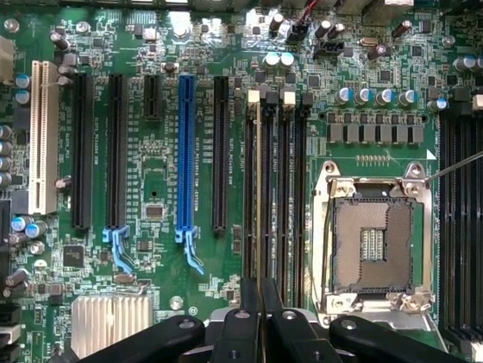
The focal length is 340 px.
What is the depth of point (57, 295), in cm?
20.2
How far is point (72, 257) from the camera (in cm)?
20.3
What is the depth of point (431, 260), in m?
0.215
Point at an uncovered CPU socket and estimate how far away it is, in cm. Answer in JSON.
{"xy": [370, 221], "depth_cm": 21.2}
